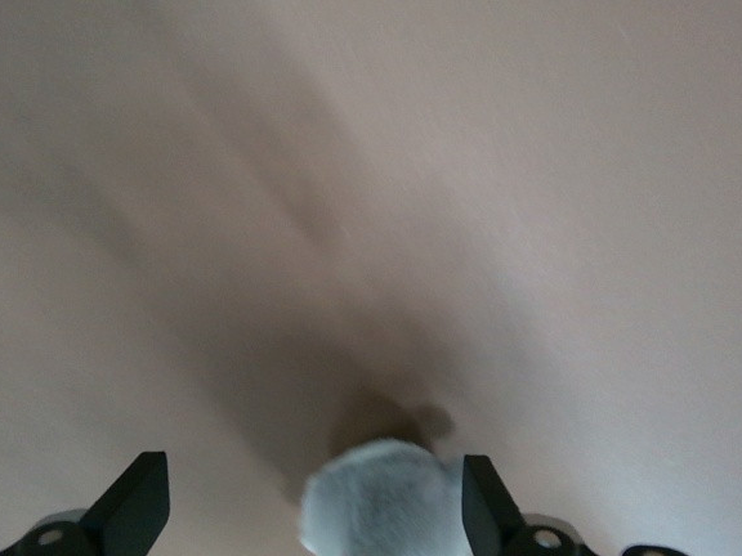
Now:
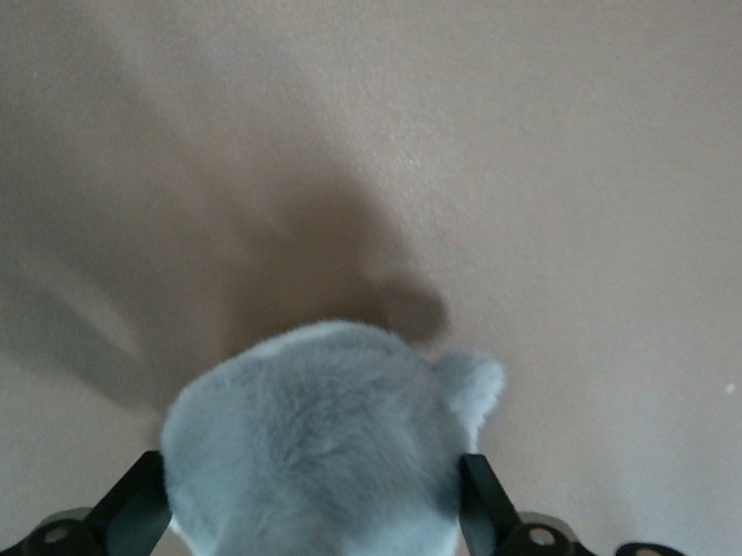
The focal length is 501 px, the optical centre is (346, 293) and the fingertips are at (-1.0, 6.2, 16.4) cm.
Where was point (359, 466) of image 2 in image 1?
[399, 527]
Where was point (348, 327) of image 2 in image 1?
[396, 447]
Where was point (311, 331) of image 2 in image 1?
[376, 448]
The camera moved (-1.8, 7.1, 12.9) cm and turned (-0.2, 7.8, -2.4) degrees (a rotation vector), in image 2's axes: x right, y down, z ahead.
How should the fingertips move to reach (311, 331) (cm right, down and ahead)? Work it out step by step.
In image 1: (376, 448)
Lens distortion: small
With the camera's turn undone = (376, 448) rotated by (0.2, -7.8, 2.4) degrees = (301, 446)
Parallax in y = 446 - 331 = 115 px
Pixels from centre = 446 - 293 = 153 px
Depth = (focal length × move down - pixels from centre × move ahead) / parallax = (501 × 7.1 - 153 × 12.9) / 115 = (3557.1 - 1973.7) / 115 = 1583.4 / 115 = 13.8 cm
Right of the camera = (x - centre x) × depth / focal length = (311 - 346) × 13.8 / 501 = -1.0 cm
Down from the camera = (y - centre y) × depth / focal length = (331 - 293) × 13.8 / 501 = 1.0 cm
From the fingertips = (right, down, depth) - fingertips = (-1.0, 1.0, 13.8) - (-1.0, 6.2, 16.4) = (0.0, -5.2, -2.6) cm
Is that point where the fingertips would close? no
